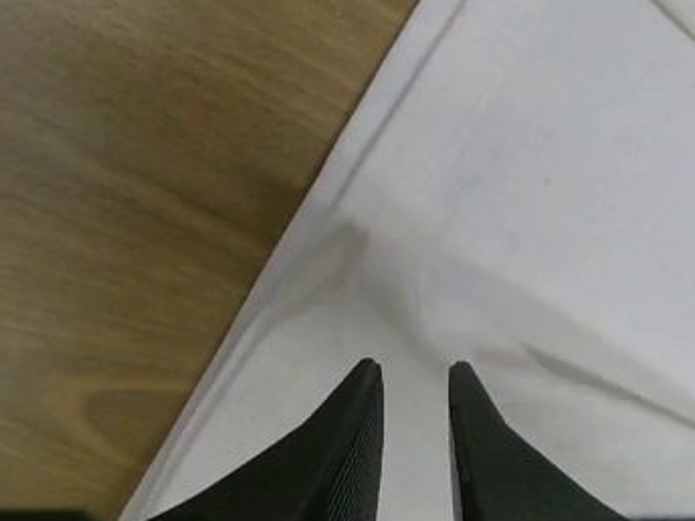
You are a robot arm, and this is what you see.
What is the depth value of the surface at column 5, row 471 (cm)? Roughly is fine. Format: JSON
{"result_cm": 21}
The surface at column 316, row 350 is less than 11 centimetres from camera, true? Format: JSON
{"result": false}
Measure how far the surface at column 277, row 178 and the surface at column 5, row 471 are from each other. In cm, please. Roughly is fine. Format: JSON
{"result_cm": 10}
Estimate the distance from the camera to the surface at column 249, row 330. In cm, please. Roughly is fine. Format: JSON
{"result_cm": 21}
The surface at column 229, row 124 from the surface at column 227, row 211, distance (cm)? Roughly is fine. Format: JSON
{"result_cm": 2}
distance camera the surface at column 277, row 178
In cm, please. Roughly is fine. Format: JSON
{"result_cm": 20}
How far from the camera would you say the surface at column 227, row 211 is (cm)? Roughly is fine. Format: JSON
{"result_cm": 20}
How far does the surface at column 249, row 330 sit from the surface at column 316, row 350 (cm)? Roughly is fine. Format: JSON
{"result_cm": 2}
